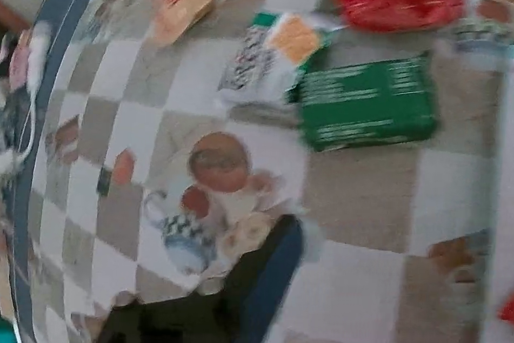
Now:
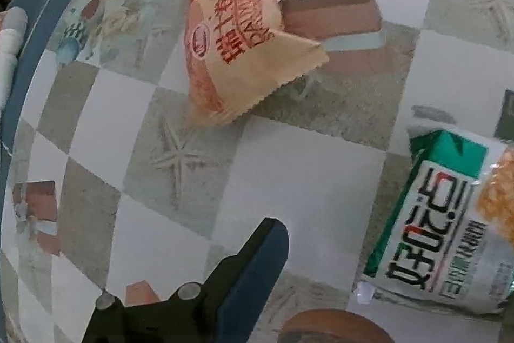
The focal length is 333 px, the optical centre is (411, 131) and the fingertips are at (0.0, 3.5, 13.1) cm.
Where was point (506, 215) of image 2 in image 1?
[287, 45]
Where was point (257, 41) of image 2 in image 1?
out of view
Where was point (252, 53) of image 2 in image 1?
[181, 0]
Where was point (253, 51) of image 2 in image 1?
out of view
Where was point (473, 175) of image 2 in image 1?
[270, 28]
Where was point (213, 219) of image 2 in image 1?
[166, 98]
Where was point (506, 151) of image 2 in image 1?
[291, 15]
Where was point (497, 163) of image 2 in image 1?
[284, 21]
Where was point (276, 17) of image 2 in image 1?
out of view
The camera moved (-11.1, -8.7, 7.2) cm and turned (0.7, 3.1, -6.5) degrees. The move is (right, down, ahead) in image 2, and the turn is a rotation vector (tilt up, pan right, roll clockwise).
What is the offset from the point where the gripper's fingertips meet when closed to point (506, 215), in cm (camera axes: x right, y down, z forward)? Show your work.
In image 1: (287, 45)
Lens distortion: too large to triangulate
Estimated depth ≈ 11.1 cm
Right of the camera ≈ 3.3 cm
Down from the camera ≈ 2.9 cm
Offset = (right, down, depth) - fingertips = (3.3, 2.9, 11.1) - (0.0, 3.5, 13.1) = (3.3, -0.6, -2.0) cm
If I closed now, would that point be between the fingertips? maybe
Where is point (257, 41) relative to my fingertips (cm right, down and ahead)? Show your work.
In image 1: out of view, so can't triangulate
Estimated depth ≈ 11.2 cm
Right of the camera ≈ -5.8 cm
Down from the camera ≈ -3.4 cm
Offset = (right, down, depth) - fingertips = (-5.8, -3.4, 11.2) - (0.0, 3.5, 13.1) = (-5.8, -6.9, -1.9) cm
If I closed now, would that point be between the fingertips? no
